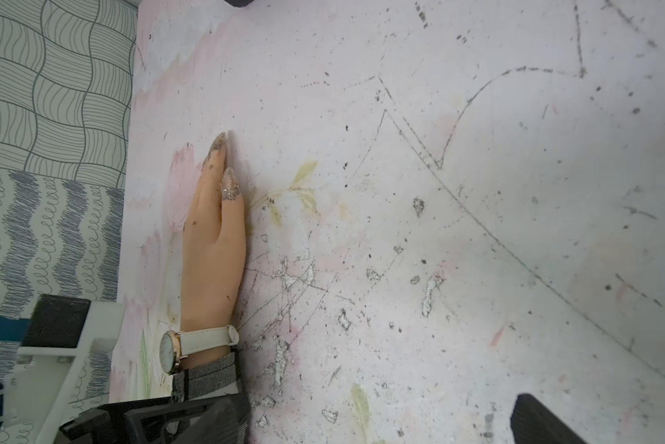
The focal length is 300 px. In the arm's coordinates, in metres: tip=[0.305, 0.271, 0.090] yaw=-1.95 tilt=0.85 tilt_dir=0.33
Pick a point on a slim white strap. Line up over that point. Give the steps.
Slim white strap: pixel (200, 340)
Going straight down, the gripper lands at: (458, 367)
Error right in the picture ≈ -0.206 m
Error up in the picture ≈ -0.002 m
Picture right, in the arm's axes = (cos(yaw), sin(yaw)) = (cos(-1.95), sin(-1.95)) = (-0.370, -0.929)
Picture up, in the arm's axes = (-sin(yaw), cos(yaw)) = (0.929, -0.370)
Move = error right × picture right + error up × picture up = -0.206 × (-0.370, -0.929) + (-0.002) × (0.929, -0.370) = (0.074, 0.192) m
Target = tip + move = (0.305, 0.271) + (0.074, 0.192) = (0.379, 0.463) m
Length of the move = √(0.074² + 0.192²) = 0.206 m
Lined up to begin with (within 0.02 m)? 0.206 ≥ 0.02, so no
